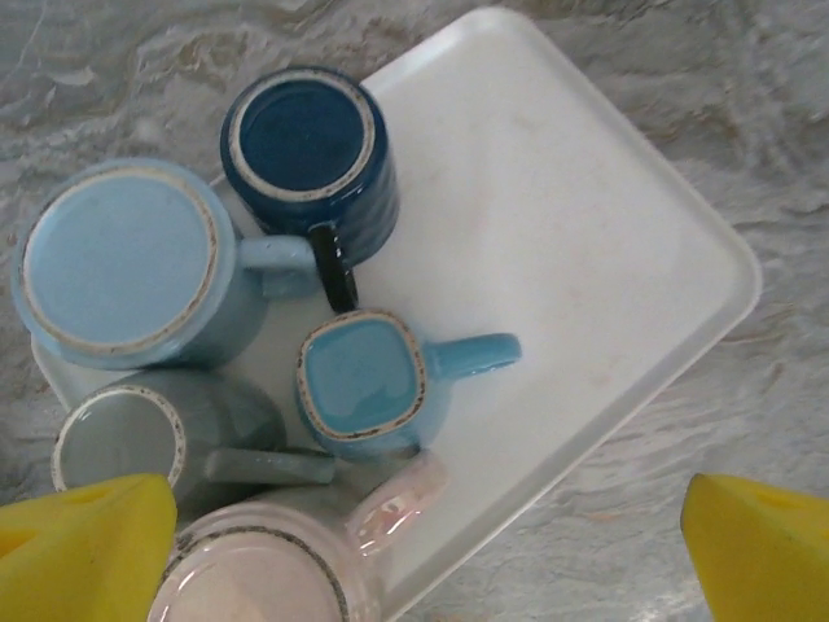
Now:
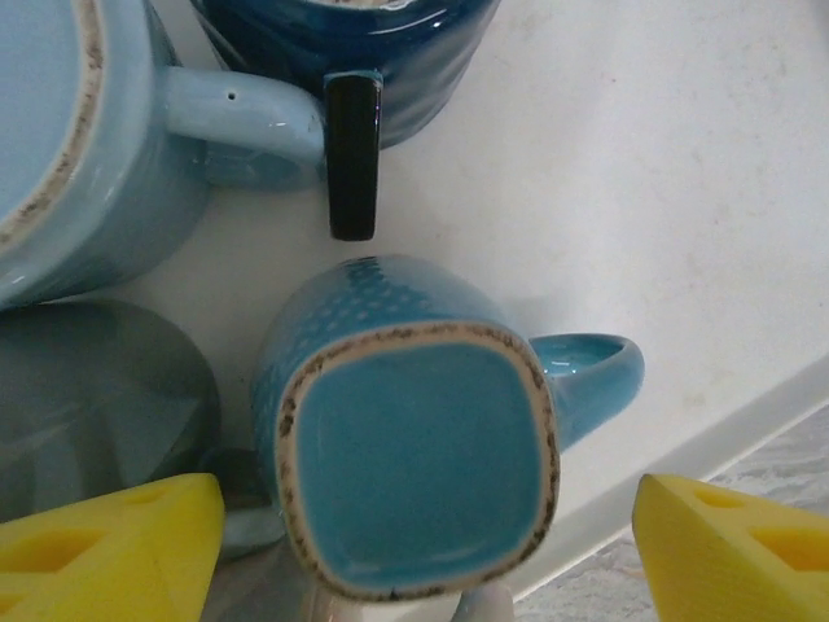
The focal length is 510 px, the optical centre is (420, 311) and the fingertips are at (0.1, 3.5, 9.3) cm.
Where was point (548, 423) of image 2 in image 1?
[414, 347]
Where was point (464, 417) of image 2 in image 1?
[376, 351]
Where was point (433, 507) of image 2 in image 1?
[368, 393]
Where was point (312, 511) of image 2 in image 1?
[315, 399]
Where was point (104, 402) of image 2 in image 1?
[223, 401]
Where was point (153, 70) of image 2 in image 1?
[235, 242]
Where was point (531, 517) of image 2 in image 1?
[414, 391]
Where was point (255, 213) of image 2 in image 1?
[293, 312]
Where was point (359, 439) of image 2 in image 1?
[331, 366]
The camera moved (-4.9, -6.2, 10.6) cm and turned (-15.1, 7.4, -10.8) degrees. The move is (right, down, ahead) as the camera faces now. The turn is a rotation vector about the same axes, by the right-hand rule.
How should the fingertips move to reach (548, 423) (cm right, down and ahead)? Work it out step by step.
Match in image 1: (414, 347)
Lens distortion: small
With the camera's turn undone = (414, 347) rotated by (15.1, -7.4, 10.8) degrees = (353, 203)
Disparity in y = 203 − 423 = -220 px
Pixels from centre = 203 − 311 = -108 px
Depth = (focal length × move down − pixels from centre × move ahead) / disparity = (510 × (-6.2) − (-108) × 10.6) / (-220) = (-3162 − (-1144.8)) / (-220) = -2017.2 / (-220) = 9.2 cm
Right of the camera = (x − centre x) × depth / focal length = (548 − 420) × 9.2 / 510 = 2.3 cm
Down from the camera = (y − centre y) × depth / focal length = (423 − 311) × 9.2 / 510 = 2.0 cm
From the fingertips = (right, down, depth) − fingertips = (2.3, 2.0, 9.2) − (0.1, 3.5, 9.3) = (2.2, -1.5, -0.1) cm
Would closing now pinch that exact spot? maybe
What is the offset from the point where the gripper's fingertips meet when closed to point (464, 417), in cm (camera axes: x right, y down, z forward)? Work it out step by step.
Match in image 1: (376, 351)
Lens distortion: small
With the camera's turn undone = (376, 351) rotated by (15.1, -7.4, 10.8) degrees = (313, 200)
Disparity in y = 200 − 417 = -217 px
Pixels from centre = 200 − 311 = -111 px
Depth = (focal length × move down − pixels from centre × move ahead) / disparity = (510 × (-6.2) − (-111) × 10.6) / (-217) = (-3162 − (-1176.6)) / (-217) = -1985.4 / (-217) = 9.1 cm
Right of the camera = (x − centre x) × depth / focal length = (464 − 420) × 9.1 / 510 = 0.8 cm
Down from the camera = (y − centre y) × depth / focal length = (417 − 311) × 9.1 / 510 = 1.9 cm
From the fingertips = (right, down, depth) − fingertips = (0.8, 1.9, 9.1) − (0.1, 3.5, 9.3) = (0.7, -1.6, -0.2) cm
Would closing now pinch that exact spot? maybe
